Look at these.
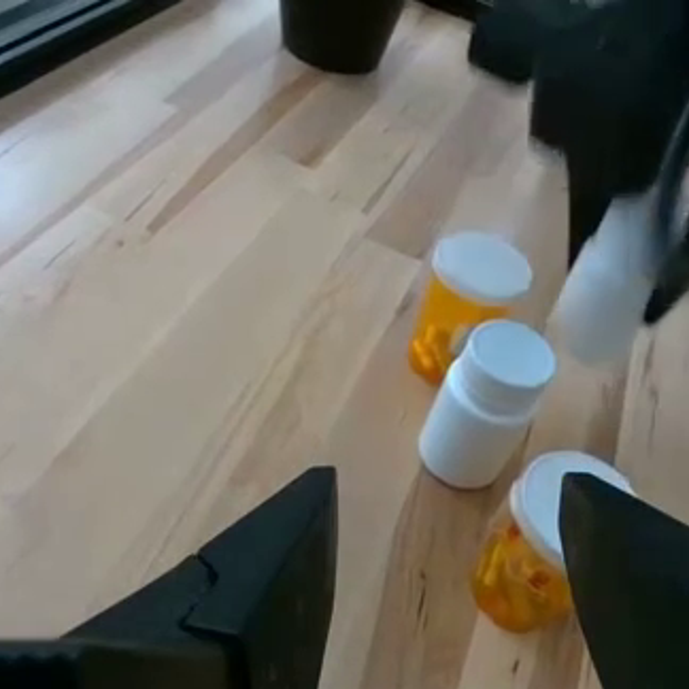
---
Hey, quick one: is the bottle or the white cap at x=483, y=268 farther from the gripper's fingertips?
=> the white cap
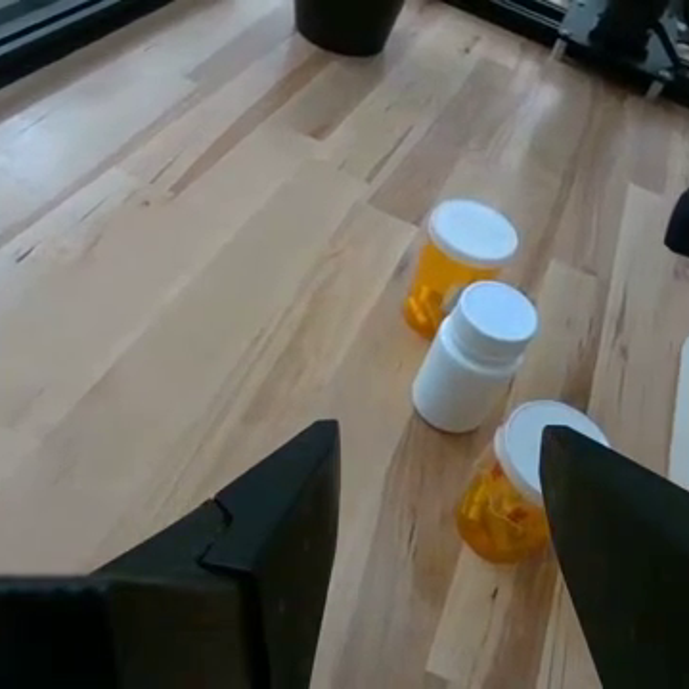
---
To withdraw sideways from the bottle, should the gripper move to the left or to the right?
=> left
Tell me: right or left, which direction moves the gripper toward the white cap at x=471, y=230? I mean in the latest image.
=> right
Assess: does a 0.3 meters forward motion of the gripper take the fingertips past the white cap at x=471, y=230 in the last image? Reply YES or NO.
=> YES
